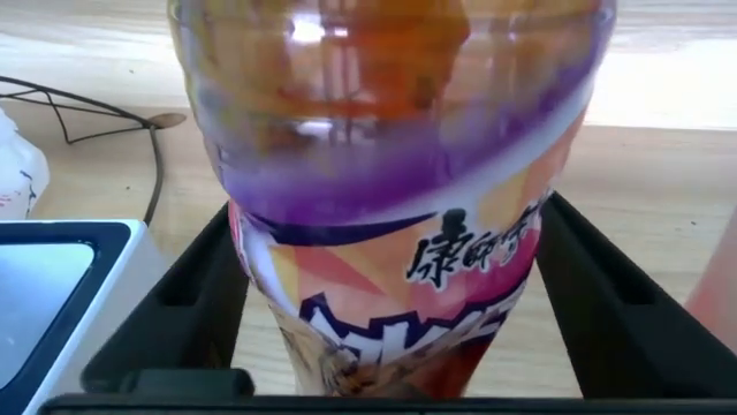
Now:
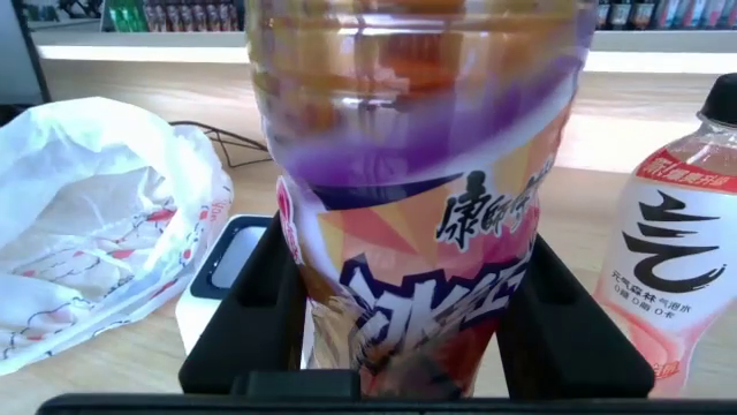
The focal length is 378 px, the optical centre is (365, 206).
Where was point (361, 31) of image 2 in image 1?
moved
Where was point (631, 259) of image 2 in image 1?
out of view
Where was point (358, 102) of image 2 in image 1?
moved
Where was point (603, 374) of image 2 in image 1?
on the gripper
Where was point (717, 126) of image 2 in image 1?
out of view
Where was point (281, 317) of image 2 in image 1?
on the gripper
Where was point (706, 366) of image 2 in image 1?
out of view
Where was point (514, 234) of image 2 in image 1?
on the gripper
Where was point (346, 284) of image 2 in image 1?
on the gripper
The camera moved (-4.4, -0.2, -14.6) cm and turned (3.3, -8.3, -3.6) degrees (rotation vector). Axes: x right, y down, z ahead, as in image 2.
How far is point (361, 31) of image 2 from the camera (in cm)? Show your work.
In image 1: it moved, so can't triangulate
Depth by eye ≈ 5.5 cm
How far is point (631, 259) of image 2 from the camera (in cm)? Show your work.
In image 1: out of view, so can't triangulate
Depth by eye ≈ 20.1 cm
